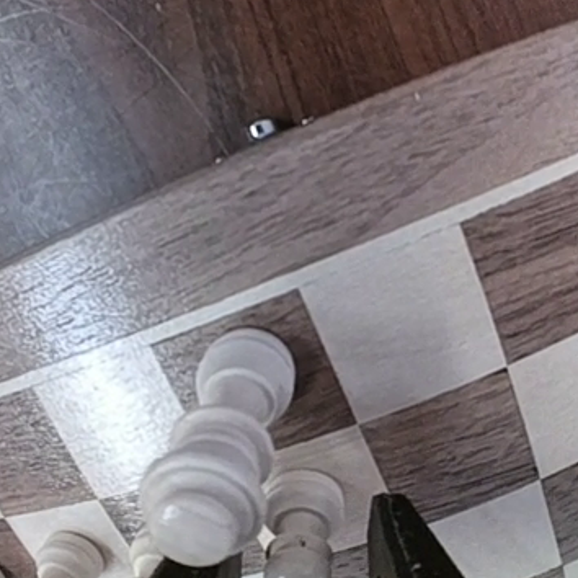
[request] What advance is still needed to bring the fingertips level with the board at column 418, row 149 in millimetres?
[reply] 28 millimetres
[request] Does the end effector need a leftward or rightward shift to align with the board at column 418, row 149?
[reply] right
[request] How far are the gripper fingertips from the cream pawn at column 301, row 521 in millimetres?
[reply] 4 millimetres
